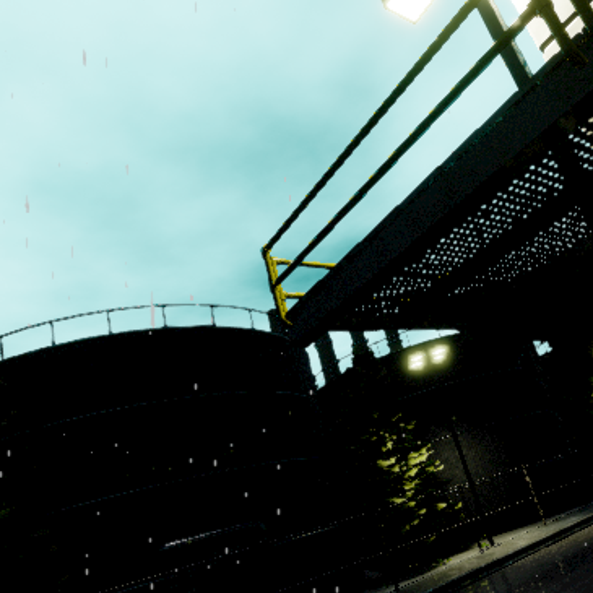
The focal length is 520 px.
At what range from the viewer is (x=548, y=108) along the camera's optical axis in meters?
3.33

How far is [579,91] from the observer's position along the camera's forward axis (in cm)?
315

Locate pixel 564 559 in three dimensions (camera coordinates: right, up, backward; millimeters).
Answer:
(8774, -8611, -15543)

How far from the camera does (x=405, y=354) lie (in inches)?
1302

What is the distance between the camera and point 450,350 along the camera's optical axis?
107 ft

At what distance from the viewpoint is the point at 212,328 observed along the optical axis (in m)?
23.2

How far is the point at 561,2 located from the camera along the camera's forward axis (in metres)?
6.19

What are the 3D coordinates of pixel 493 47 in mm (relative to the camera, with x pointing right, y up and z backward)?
(1399, 1735, -3577)

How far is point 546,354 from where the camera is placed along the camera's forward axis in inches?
1806

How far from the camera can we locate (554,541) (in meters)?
19.4

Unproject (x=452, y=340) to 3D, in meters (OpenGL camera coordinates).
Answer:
(10.39, -2.95, -32.92)

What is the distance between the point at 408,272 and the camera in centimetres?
568
